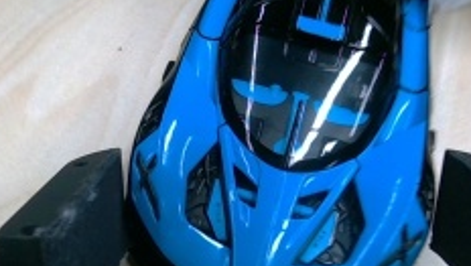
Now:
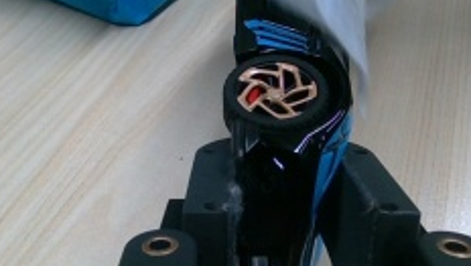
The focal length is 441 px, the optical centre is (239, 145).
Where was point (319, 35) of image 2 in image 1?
moved
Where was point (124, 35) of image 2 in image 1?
out of view
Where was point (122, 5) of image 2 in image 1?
out of view
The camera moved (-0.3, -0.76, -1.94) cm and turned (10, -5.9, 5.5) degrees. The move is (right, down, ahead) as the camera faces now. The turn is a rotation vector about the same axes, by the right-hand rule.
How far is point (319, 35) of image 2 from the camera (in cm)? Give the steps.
In image 1: it moved, so can't triangulate
Estimated depth ≈ 10.0 cm
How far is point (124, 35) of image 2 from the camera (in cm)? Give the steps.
In image 1: out of view, so can't triangulate
Estimated depth ≈ 21.9 cm
